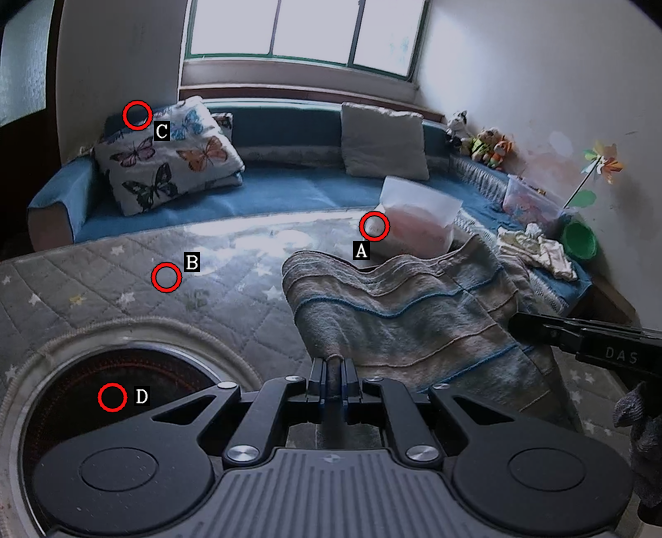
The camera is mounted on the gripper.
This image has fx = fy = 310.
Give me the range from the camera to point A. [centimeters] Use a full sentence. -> From the viewpoint of this photo, point A is 43.3 centimetres away.
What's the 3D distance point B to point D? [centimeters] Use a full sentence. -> Measured point to point, point B and point D are 17.1 centimetres apart.
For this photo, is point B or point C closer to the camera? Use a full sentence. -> Checking point B against point C, the one with less depth is point B.
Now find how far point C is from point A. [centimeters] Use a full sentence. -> Point A and point C sit about 160.3 centimetres from each other.
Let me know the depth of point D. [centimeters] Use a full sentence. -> Seen from the camera, point D lies at a depth of 21.3 centimetres.
